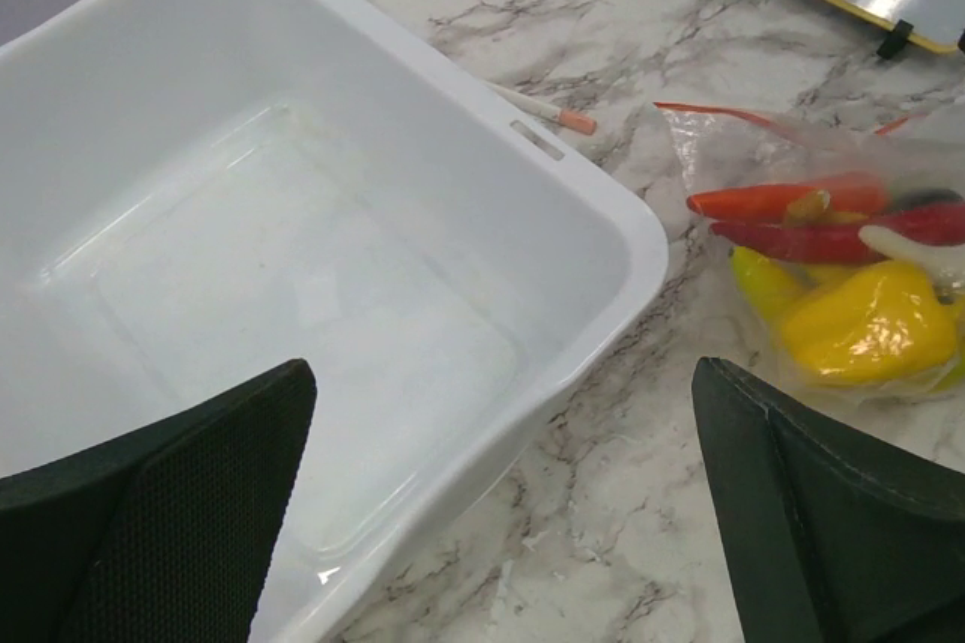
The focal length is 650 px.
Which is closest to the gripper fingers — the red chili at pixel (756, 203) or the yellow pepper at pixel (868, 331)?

yellow pepper

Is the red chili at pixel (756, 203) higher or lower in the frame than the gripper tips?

higher

